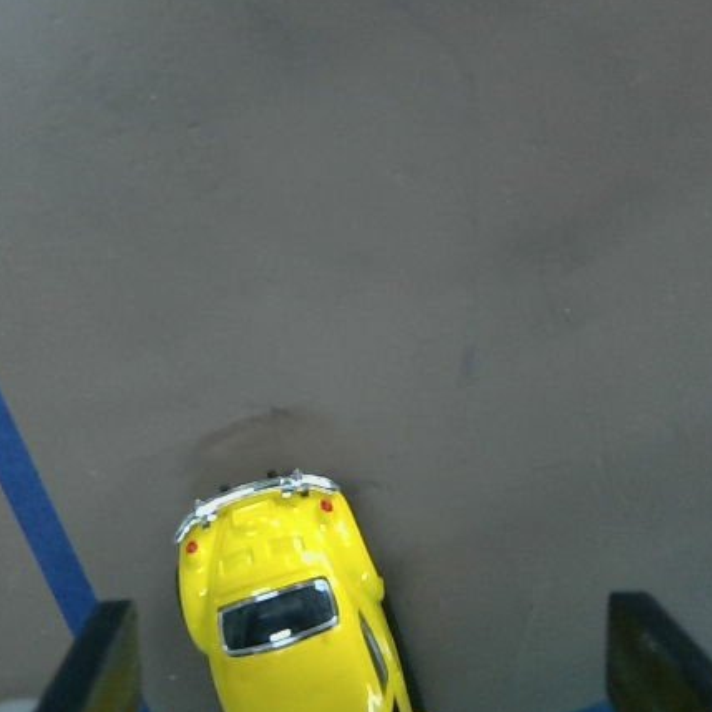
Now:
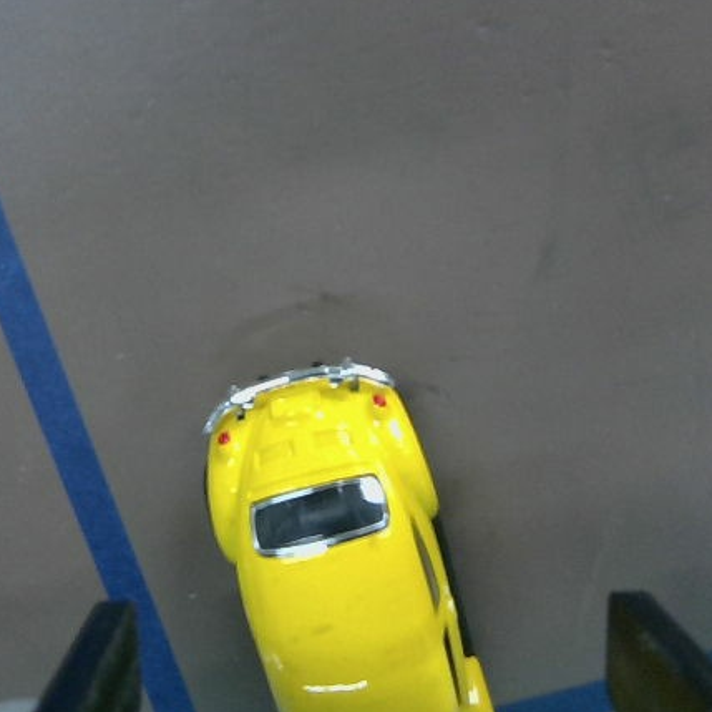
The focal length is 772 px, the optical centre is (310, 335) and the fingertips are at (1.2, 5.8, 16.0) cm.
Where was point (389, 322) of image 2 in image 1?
[332, 430]
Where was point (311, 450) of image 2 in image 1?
[268, 557]
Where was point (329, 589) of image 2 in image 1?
[290, 682]
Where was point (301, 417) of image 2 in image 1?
[258, 526]
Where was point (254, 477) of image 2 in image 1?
[220, 583]
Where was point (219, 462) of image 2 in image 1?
[189, 569]
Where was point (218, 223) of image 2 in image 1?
[176, 352]
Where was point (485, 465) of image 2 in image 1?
[425, 546]
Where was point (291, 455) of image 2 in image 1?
[251, 562]
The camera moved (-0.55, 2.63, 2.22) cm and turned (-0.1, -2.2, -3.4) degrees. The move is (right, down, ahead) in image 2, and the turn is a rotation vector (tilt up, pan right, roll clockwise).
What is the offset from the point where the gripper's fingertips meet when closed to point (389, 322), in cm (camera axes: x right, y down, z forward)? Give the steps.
Match in image 1: (332, 430)
Lens distortion: small
With the camera's turn undone = (332, 430) rotated by (0.1, 2.2, 3.4) degrees = (356, 431)
Disparity in y = 431 − 322 = 109 px
Pixels from centre = 431 − 335 = 96 px
Depth = (focal length × move down − pixels from centre × move ahead) / disparity = (772 × 2.63 − 96 × 2.22) / 109 = (2030.36 − 213.12) / 109 = 1817.24 / 109 = 16.7 cm
Right of the camera = (x − centre x) × depth / focal length = (389 − 310) × 16.7 / 772 = 1.7 cm
Down from the camera = (y − centre y) × depth / focal length = (322 − 335) × 16.7 / 772 = -0.3 cm
From the fingertips = (right, down, depth) − fingertips = (1.7, -0.3, 16.7) − (1.2, 5.8, 16.0) = (0.5, -6.1, 0.7) cm
If I closed now, would that point be between the fingertips? no
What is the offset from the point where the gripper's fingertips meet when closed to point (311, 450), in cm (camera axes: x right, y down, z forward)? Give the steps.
Match in image 1: (268, 557)
Lens distortion: small
With the camera's turn undone = (268, 557) rotated by (0.1, 2.2, 3.4) degrees = (285, 553)
Disparity in y = 553 − 450 = 103 px
Pixels from centre = 553 − 335 = 218 px
Depth = (focal length × move down − pixels from centre × move ahead) / disparity = (772 × 2.63 − 218 × 2.22) / 103 = (2030.36 − 483.96) / 103 = 1546.4 / 103 = 15.0 cm
Right of the camera = (x − centre x) × depth / focal length = (311 − 310) × 15.0 / 772 = 0.0 cm
Down from the camera = (y − centre y) × depth / focal length = (450 − 335) × 15.0 / 772 = 2.2 cm
From the fingertips = (right, down, depth) − fingertips = (0.0, 2.2, 15.0) − (1.2, 5.8, 16.0) = (-1.2, -3.6, -1.0) cm
If I closed now, would that point be between the fingertips? no
